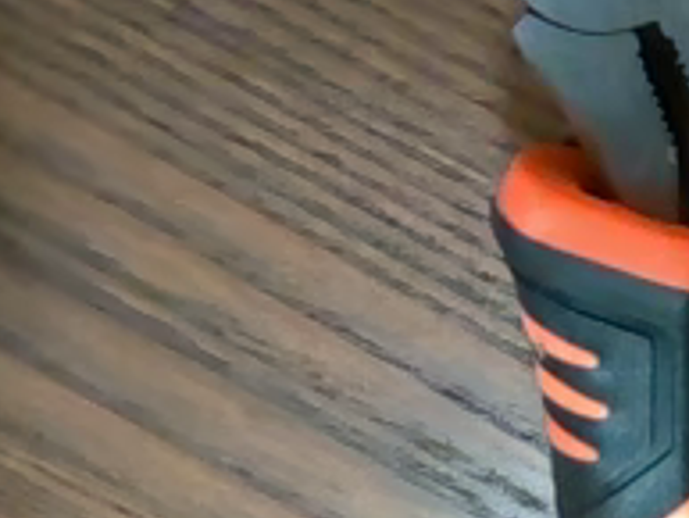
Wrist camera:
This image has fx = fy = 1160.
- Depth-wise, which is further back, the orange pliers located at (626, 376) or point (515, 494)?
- point (515, 494)
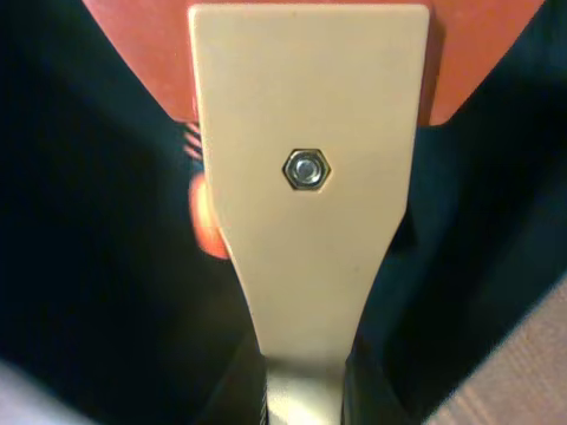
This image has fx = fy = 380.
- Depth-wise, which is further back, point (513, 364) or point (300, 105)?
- point (513, 364)
